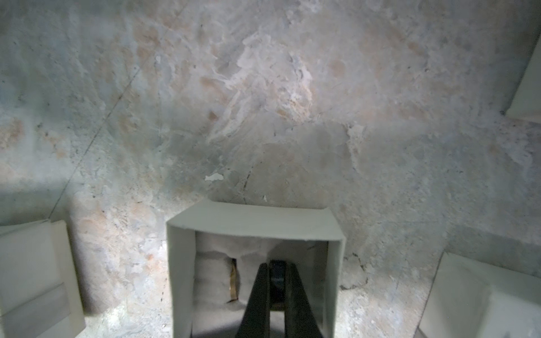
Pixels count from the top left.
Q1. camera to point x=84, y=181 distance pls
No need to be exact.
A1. 12 centimetres

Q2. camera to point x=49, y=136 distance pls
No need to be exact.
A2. 12 centimetres

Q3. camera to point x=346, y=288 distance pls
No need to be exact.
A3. 11 centimetres

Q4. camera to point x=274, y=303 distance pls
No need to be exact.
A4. 9 centimetres

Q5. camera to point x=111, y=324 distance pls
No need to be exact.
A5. 13 centimetres

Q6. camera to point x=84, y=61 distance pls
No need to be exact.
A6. 11 centimetres

